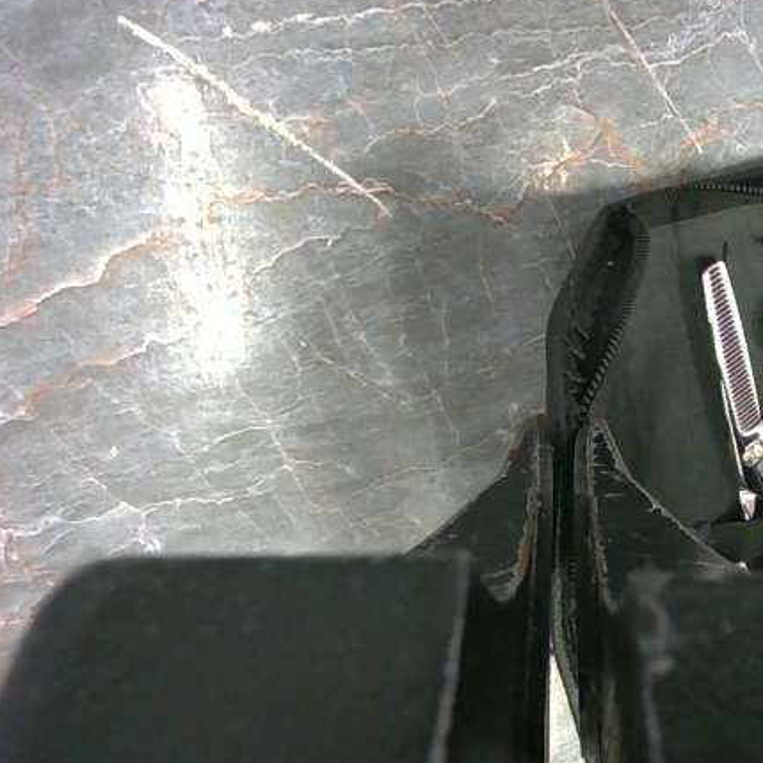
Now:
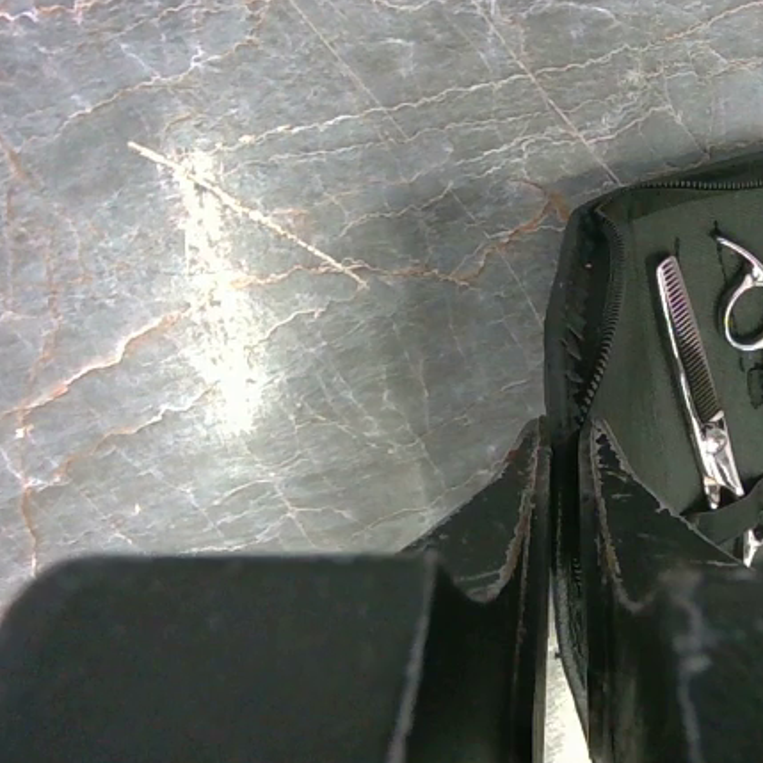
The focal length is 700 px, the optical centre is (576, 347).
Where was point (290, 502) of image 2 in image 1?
[288, 453]
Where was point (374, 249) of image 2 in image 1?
[400, 171]
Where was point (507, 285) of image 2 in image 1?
[547, 224]
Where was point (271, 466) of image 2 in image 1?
[268, 412]
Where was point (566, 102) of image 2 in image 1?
[630, 16]
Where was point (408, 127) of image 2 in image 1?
[449, 29]
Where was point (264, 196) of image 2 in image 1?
[277, 97]
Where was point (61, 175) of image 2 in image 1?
[34, 49]
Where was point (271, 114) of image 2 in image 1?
out of view
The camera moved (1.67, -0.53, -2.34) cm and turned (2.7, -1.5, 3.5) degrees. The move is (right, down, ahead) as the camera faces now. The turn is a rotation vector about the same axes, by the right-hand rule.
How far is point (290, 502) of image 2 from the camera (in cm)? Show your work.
In image 1: (288, 453)
Lens distortion: small
Without the rotation = (288, 453) rotated by (-2.7, 1.5, -3.5) degrees = (315, 503)
Parallax in x = 315 - 290 = 25 px
Pixels from centre = 315 - 576 = -261 px
Depth = (focal length × move right - pixels from centre × move ahead) / parallax = (700 × 1.67 - (-261) × (-2.34)) / 25 = (1169 - 610.74) / 25 = 558.26 / 25 = 22.3 cm
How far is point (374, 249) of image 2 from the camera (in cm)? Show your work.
In image 1: (400, 171)
Lens distortion: small
Without the rotation = (400, 171) rotated by (-2.7, 1.5, -3.5) degrees = (412, 217)
Parallax in x = 412 - 374 = 38 px
Pixels from centre = 412 - 576 = -164 px
Depth = (focal length × move right - pixels from centre × move ahead) / parallax = (700 × 1.67 - (-164) × (-2.34)) / 38 = (1169 - 383.76) / 38 = 785.24 / 38 = 20.7 cm
